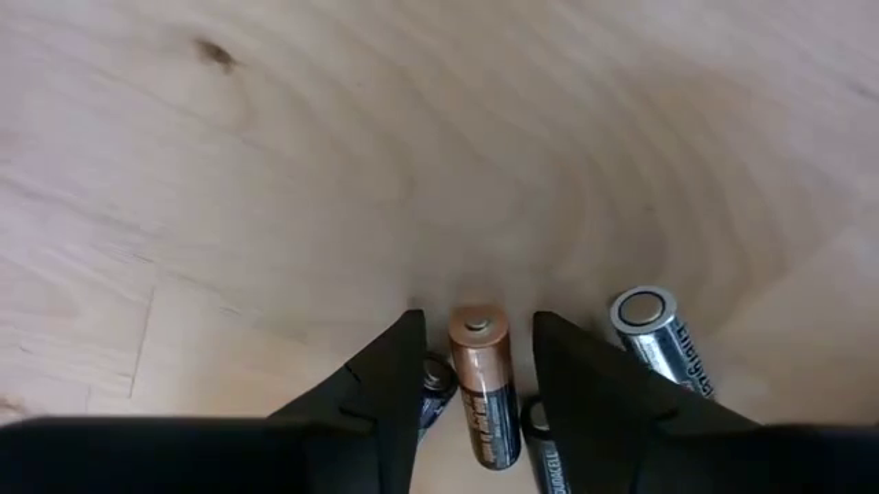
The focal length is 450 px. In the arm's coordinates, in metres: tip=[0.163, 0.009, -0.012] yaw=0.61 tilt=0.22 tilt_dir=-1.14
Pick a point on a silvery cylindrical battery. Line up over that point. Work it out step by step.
Silvery cylindrical battery: pixel (651, 330)
Where the gripper would land: (486, 324)
Error right in the picture: about 0.035 m
Error up in the picture: about 0.008 m
Picture right, in the arm's axes = (cos(yaw), sin(yaw)) = (cos(0.61), sin(0.61)) = (0.820, 0.573)
Picture up, in the arm's axes = (-sin(yaw), cos(yaw)) = (-0.573, 0.820)
Move = error right * picture right + error up * picture up = 0.035 * (0.820, 0.573) + 0.008 * (-0.573, 0.820) = (0.024, 0.027) m
New position = tip + move = (0.163, 0.009) + (0.024, 0.027) = (0.187, 0.036) m
Distance to move = sqrt(0.024^2 + 0.027^2) = 0.036 m
Lined up already (within 0.02 m)? 0.036 >= 0.02, so no
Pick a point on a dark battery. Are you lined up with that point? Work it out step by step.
Dark battery: pixel (541, 459)
Where the gripper would land: (486, 324)
Error right in the picture: about 0.016 m
Error up in the picture: about -0.035 m
Picture right, in the arm's axes = (cos(yaw), sin(yaw)) = (cos(0.61), sin(0.61)) = (0.820, 0.573)
Picture up, in the arm's axes = (-sin(yaw), cos(yaw)) = (-0.573, 0.820)
Move = error right * picture right + error up * picture up = 0.016 * (0.820, 0.573) + (-0.035) * (-0.573, 0.820) = (0.033, -0.020) m
New position = tip + move = (0.163, 0.009) + (0.033, -0.020) = (0.196, -0.011) m
Distance to move = sqrt(0.033^2 + (-0.020)^2) = 0.039 m
Lined up (within 0.02 m)? 0.039 >= 0.02, so no
